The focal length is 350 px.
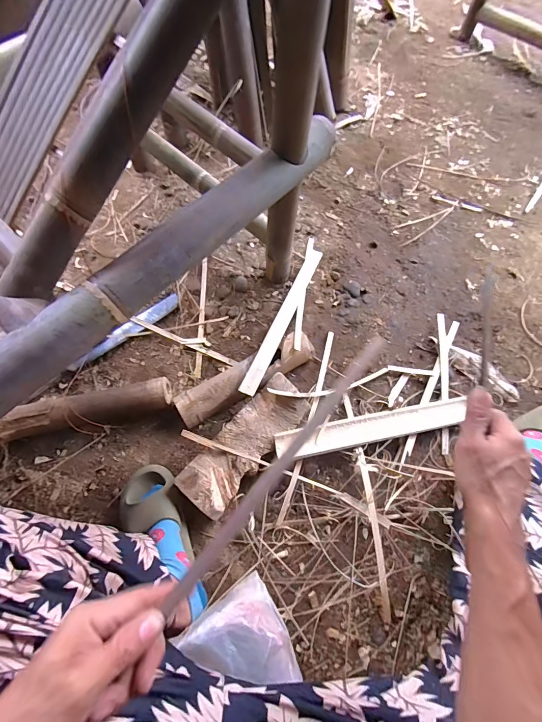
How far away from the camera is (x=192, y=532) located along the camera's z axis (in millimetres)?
647

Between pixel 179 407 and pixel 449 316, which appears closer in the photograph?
pixel 179 407

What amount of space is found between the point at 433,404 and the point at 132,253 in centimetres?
65.2

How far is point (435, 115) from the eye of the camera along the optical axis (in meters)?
1.115

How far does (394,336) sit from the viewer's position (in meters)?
0.842

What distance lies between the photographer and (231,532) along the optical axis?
0.953 feet

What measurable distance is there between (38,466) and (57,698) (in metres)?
0.560

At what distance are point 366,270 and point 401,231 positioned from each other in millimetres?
167

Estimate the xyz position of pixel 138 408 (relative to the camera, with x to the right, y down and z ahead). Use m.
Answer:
(-0.271, 0.097, 0.710)

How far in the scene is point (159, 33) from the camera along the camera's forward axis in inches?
14.31

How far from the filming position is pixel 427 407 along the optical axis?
747 millimetres

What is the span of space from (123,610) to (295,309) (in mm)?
648

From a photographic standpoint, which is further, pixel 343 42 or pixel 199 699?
pixel 343 42

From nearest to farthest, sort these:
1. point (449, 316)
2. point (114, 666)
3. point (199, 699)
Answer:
point (114, 666), point (199, 699), point (449, 316)

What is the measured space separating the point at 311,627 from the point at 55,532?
456 millimetres

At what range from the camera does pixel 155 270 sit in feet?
1.518

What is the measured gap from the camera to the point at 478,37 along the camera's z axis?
4.222ft

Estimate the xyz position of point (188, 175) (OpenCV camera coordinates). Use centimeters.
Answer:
(-19.2, -43.3, 81.0)

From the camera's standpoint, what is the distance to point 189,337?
806 mm

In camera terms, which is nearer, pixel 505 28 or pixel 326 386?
pixel 326 386

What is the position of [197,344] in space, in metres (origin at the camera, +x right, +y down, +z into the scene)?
(-0.169, -0.038, 0.799)

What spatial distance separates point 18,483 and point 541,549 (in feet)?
2.963

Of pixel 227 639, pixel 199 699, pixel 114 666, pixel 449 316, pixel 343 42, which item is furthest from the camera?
pixel 343 42
